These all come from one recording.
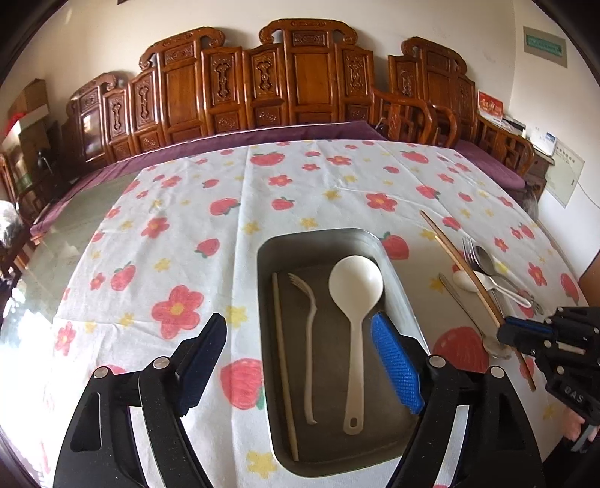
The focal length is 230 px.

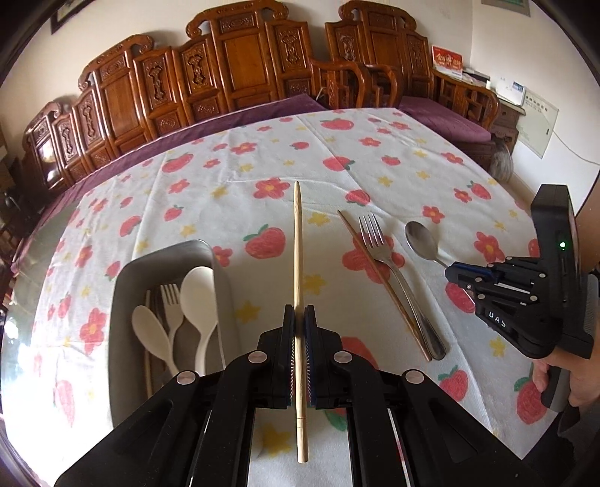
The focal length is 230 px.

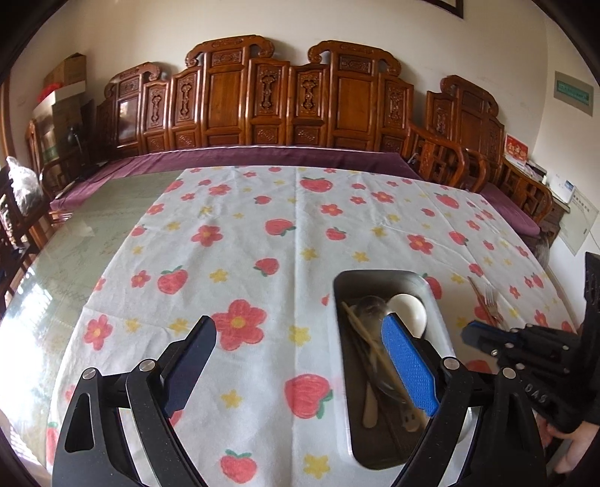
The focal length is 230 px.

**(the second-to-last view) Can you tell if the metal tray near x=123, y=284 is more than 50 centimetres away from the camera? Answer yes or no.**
no

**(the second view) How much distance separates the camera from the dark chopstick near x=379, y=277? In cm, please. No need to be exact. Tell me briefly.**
Around 23 centimetres.

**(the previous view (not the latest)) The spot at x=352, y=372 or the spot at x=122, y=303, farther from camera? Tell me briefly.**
The spot at x=122, y=303, by depth.

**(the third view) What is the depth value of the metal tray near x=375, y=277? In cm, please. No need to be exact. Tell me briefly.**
27 centimetres or so.

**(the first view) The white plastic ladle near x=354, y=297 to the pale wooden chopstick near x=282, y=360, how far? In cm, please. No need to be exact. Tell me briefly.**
approx 9 centimetres

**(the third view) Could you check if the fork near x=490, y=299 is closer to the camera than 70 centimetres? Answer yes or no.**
yes

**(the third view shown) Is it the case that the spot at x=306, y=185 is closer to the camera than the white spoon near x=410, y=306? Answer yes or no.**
no

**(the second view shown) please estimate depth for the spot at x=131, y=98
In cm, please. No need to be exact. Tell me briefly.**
Looks like 76 centimetres.

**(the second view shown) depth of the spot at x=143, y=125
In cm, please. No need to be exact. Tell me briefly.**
The depth is 88 centimetres.

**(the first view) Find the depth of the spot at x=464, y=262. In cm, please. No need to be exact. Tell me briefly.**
Looks like 27 centimetres.

